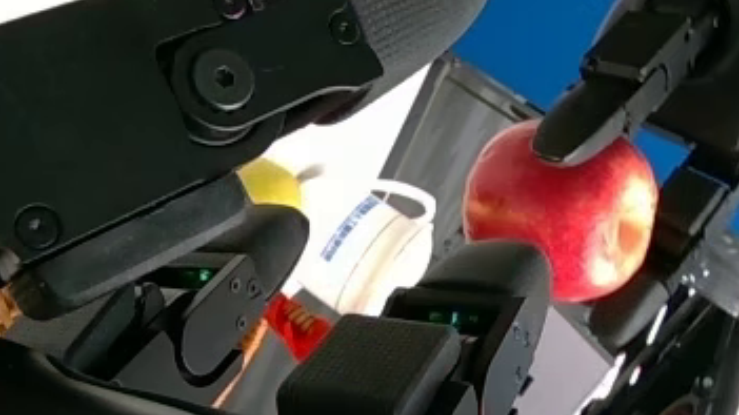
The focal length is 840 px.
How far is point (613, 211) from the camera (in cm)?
32.0
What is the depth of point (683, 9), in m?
0.339
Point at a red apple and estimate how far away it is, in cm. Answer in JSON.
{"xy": [590, 213], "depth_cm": 31.8}
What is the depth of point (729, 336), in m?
5.219
